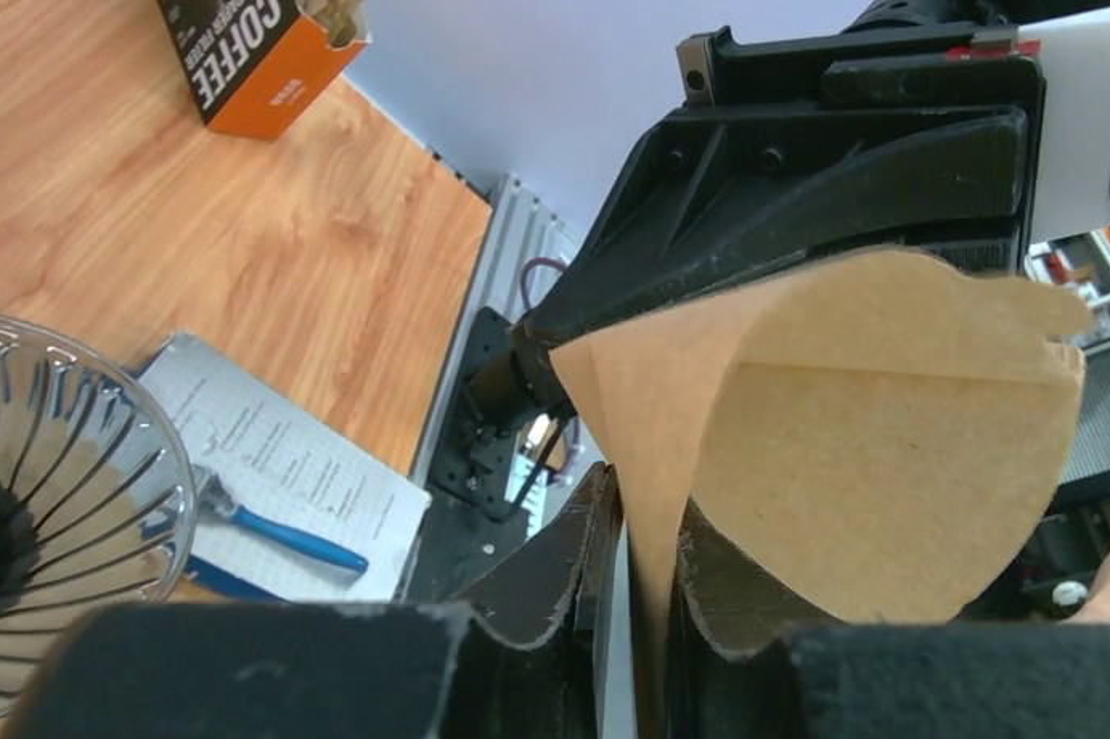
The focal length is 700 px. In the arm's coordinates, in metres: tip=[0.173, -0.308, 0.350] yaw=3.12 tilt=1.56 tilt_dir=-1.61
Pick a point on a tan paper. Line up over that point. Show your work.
Tan paper: pixel (844, 400)
Spot straight below the gripper: (109, 718)
Offset right in the image ≈ 0.023 m
Offset up in the image ≈ 0.011 m
Image right, in the arm's axes = (cos(yaw), sin(yaw)) = (cos(3.12), sin(3.12)) = (-1.000, 0.022)
Image up, in the arm's axes = (-sin(yaw), cos(yaw)) = (-0.022, -1.000)
Move = offset right * image right + offset up * image up = 0.023 * (-1.000, 0.022) + 0.011 * (-0.022, -1.000) = (-0.023, -0.010) m
New position = tip + move = (0.173, -0.308) + (-0.023, -0.010) = (0.150, -0.318) m
Distance to move = sqrt((-0.023)^2 + (-0.010)^2) = 0.025 m
Lined up to begin with (within 0.02 m)? 0.025 >= 0.02, so no
